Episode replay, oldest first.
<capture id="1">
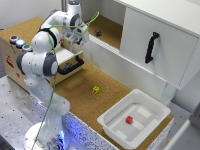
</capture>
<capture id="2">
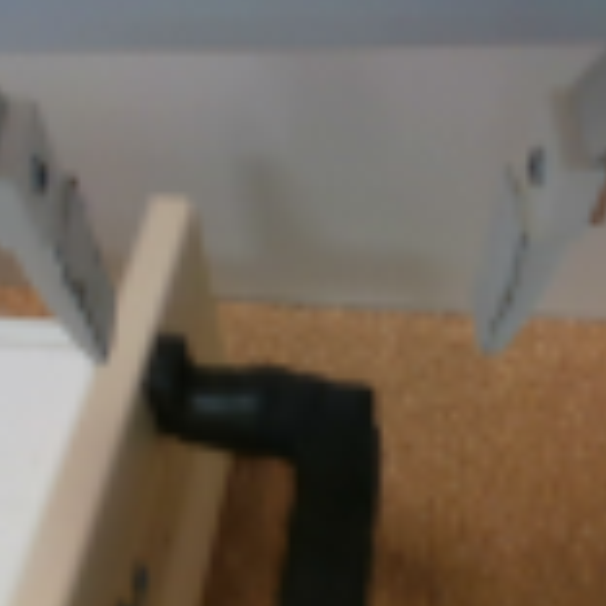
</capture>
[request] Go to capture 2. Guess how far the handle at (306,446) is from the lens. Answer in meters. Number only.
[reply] 0.267
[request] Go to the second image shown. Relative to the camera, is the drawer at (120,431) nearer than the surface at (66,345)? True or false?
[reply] true
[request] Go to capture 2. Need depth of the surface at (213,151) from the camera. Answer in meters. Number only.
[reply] 0.405
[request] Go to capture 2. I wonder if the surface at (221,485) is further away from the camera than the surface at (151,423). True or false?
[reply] true
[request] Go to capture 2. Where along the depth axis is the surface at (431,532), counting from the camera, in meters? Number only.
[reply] 0.414
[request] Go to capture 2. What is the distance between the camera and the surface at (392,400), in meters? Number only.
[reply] 0.462
